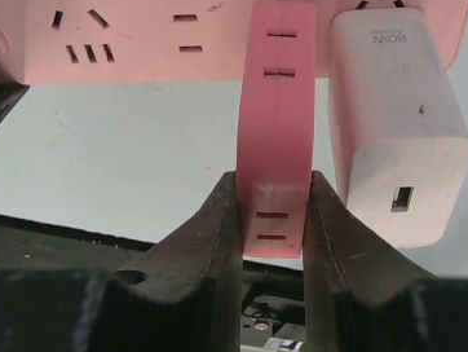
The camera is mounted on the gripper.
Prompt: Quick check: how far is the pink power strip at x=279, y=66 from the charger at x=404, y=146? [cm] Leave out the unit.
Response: 3.9

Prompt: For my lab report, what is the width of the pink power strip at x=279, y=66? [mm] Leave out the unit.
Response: 17

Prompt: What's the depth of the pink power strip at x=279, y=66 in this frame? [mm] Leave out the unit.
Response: 128

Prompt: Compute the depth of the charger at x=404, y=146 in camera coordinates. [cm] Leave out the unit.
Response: 13.2

